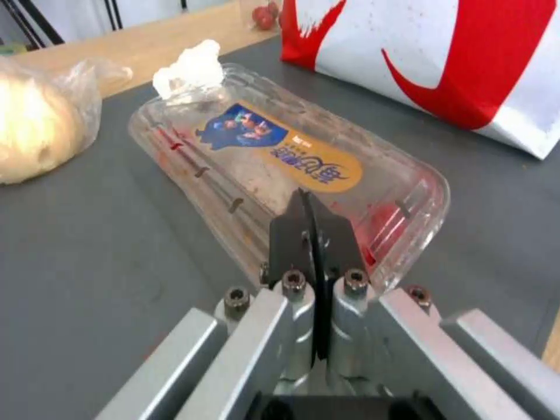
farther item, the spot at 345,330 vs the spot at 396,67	The spot at 396,67
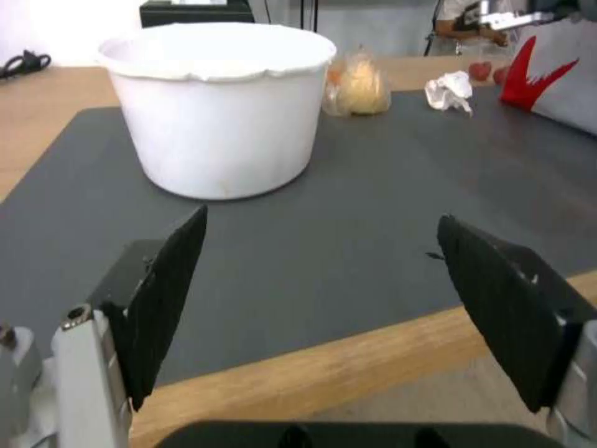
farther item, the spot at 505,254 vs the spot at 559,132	The spot at 559,132
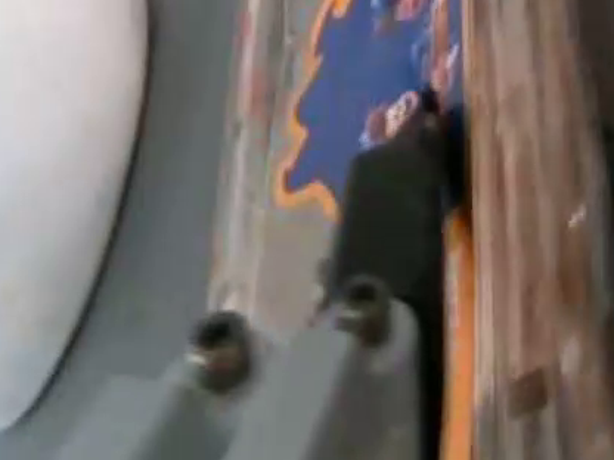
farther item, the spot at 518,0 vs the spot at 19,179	The spot at 19,179
